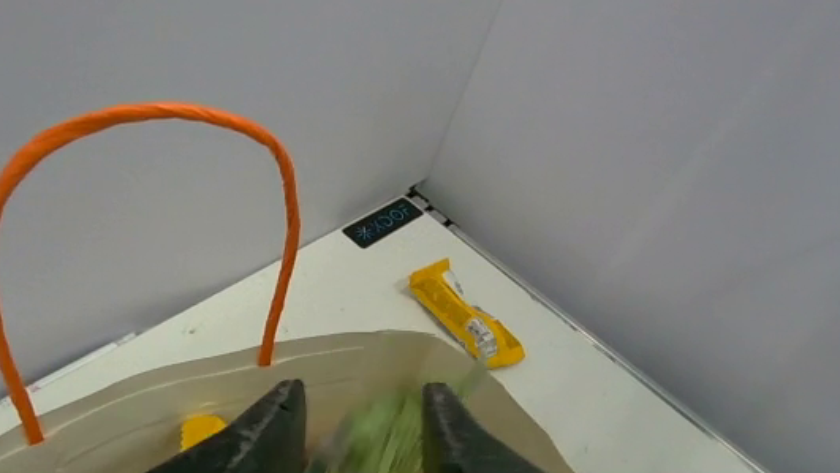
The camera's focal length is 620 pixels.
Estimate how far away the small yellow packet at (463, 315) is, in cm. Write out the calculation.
True span ≈ 12.5 cm
Opposite edges: (424, 269), (506, 364)
Span in pixels = sqrt((506 - 424)^2 + (364 - 269)^2) = 125 px
Distance from the camera = focal length * true span / span in pixels = 620 * 12.5 / 125 = 62.0 cm
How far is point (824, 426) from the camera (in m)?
0.597
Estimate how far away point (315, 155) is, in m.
0.552
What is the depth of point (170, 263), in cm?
49.6
